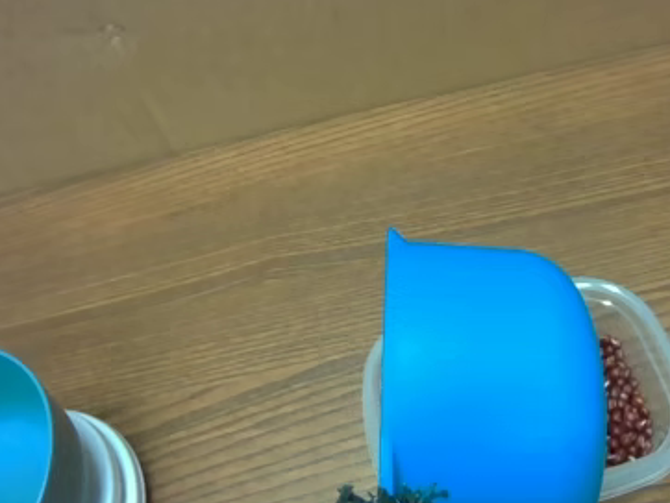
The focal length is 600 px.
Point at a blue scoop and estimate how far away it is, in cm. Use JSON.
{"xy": [491, 350], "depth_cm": 10.6}
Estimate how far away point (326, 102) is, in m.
0.534
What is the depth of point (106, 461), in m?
0.351
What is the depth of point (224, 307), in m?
0.445
